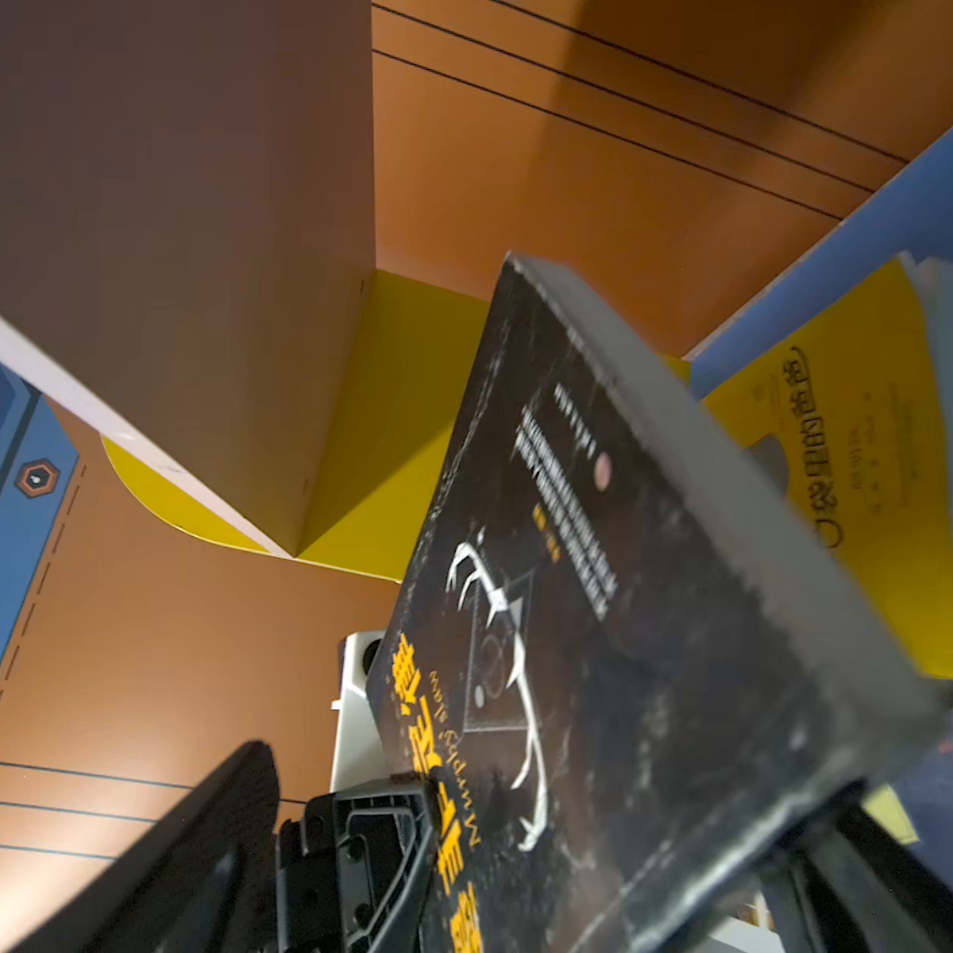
Drawing a vertical line through the yellow book @ column 856, row 411, how many of the black book @ column 644, row 683 and the yellow book @ column 856, row 411 lie strictly to its right in the picture: one or none?
none

If the wrist rolled 180 degrees so the camera is upside down, would the black book @ column 644, row 683 show up to the right or left of the yellow book @ column 856, row 411?
right

Does reaching the black book @ column 644, row 683 with the camera take a longer move than reaching the yellow book @ column 856, row 411?
no

